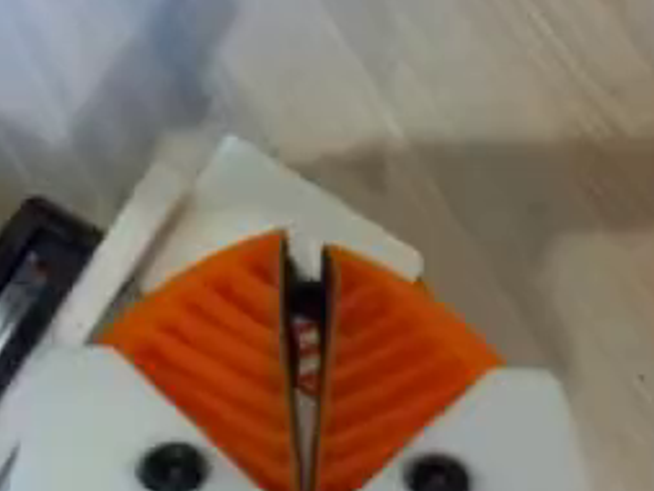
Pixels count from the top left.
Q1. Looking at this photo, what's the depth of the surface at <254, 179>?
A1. It's about 0.208 meters away.

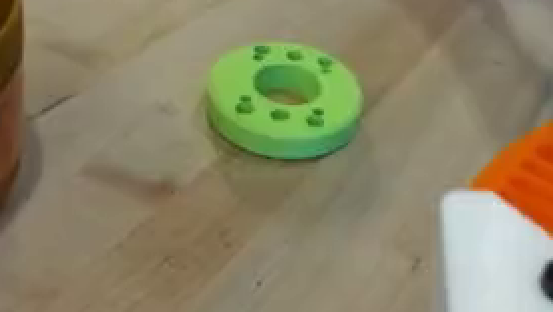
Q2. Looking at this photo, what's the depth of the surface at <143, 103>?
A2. It's about 0.430 meters away.

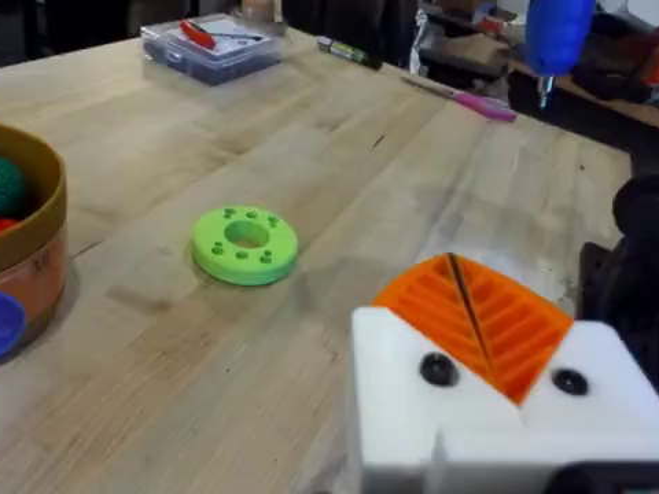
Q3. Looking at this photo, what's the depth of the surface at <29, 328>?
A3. It's about 0.303 meters away.

